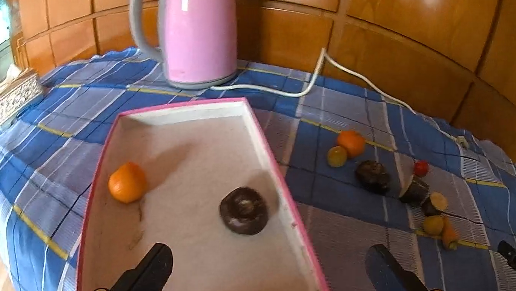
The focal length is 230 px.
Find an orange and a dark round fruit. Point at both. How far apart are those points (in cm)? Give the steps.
Orange: at (128, 181), depth ≈ 19.2 cm
Dark round fruit: at (243, 211), depth ≈ 19.6 cm
Difference across the image ≈ 11.5 cm
Depth difference = 19.6 - 19.2 = 0.4 cm
Distance = √(difference across the image² + depth difference²) = √(11.5² + 0.4²) = 11.5 cm
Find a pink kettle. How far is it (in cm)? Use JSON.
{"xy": [195, 27], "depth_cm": 31.1}
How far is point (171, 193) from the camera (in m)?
0.23
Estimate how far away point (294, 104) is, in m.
0.38
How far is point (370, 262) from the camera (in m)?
0.10
